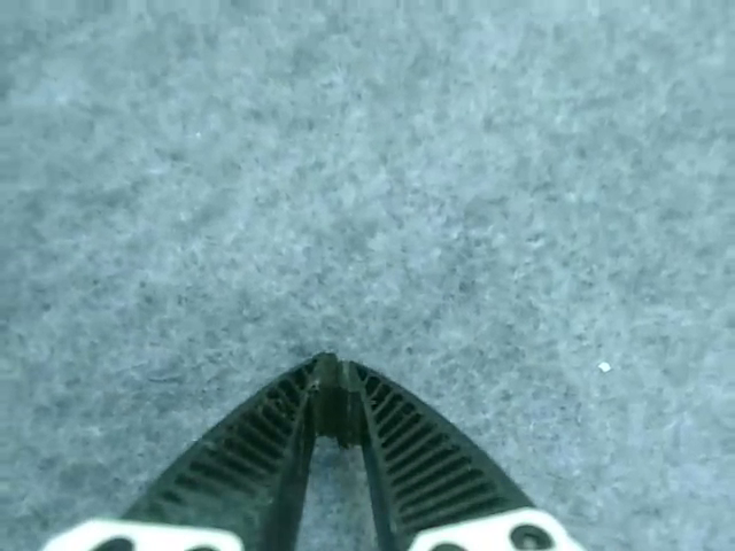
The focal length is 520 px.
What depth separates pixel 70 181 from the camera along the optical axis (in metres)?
0.132

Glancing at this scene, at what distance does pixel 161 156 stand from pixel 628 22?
0.121 metres

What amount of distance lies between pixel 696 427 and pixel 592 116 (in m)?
0.080

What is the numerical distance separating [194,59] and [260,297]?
64mm

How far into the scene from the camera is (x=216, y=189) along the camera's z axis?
0.428 feet

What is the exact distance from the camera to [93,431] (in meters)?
0.129

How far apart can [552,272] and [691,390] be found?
0.146 ft

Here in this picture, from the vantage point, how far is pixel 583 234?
0.125m

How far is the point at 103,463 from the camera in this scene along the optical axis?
130mm

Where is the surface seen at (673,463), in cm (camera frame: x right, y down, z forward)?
(7.1, 4.5, 12.6)

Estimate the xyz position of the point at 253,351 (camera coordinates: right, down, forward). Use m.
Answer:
(-0.032, 0.019, 0.129)

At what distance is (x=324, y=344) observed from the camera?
0.128m

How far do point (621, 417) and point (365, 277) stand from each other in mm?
71

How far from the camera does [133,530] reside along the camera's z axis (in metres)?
0.073

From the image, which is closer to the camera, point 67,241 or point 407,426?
point 407,426

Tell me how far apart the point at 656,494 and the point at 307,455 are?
0.086m

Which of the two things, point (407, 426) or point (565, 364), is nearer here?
point (407, 426)

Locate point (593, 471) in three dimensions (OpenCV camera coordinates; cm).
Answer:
(5.1, 4.7, 12.6)

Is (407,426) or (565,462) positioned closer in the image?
(407,426)

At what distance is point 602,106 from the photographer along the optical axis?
0.126 metres

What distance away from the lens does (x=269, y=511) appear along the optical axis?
3.15 inches
